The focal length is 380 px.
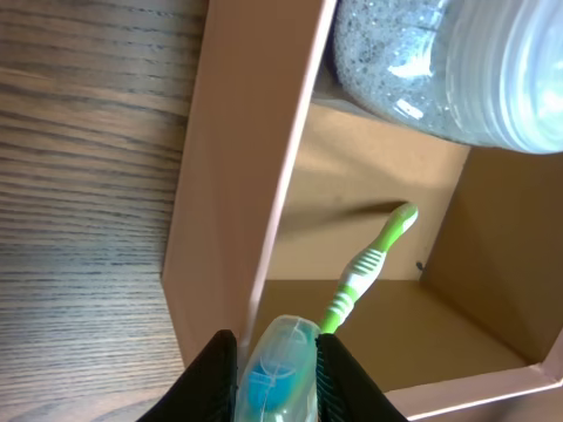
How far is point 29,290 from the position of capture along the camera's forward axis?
0.171 m

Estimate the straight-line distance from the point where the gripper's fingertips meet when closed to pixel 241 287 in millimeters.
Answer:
17

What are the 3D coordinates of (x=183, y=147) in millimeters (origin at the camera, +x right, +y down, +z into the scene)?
(-45, -29, 176)

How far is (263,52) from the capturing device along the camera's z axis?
0.329ft

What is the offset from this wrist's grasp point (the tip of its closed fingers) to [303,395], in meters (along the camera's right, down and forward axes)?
(0.007, 0.009, -0.007)

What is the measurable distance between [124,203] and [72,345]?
0.080 m

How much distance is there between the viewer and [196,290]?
13.7cm

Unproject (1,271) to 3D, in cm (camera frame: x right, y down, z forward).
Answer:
(-12.2, 2.6, 16.3)

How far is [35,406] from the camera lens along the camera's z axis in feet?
0.635

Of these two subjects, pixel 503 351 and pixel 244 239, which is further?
pixel 503 351

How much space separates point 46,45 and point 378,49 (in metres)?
0.126

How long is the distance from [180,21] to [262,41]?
0.241 feet

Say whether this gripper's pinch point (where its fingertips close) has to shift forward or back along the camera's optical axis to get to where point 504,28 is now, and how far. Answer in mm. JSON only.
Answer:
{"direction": "back", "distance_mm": 24}

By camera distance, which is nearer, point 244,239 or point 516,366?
point 244,239

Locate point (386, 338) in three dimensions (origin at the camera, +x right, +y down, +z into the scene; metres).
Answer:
(0.055, 0.066, 0.198)

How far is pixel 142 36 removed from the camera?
0.501ft

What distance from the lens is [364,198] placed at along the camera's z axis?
230mm

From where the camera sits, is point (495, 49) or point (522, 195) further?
point (522, 195)

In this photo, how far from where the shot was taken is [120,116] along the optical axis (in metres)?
0.160

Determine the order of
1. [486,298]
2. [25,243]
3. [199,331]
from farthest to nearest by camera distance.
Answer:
[486,298]
[25,243]
[199,331]

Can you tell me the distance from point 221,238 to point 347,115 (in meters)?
0.118

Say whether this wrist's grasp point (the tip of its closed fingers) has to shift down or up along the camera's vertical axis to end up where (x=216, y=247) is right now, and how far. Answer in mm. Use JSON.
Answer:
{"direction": "up", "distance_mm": 22}

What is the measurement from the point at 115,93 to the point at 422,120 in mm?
124

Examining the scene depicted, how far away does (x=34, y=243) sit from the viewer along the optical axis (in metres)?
0.165

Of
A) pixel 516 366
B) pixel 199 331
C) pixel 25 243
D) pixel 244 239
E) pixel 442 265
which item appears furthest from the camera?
pixel 442 265

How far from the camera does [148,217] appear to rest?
18.1cm
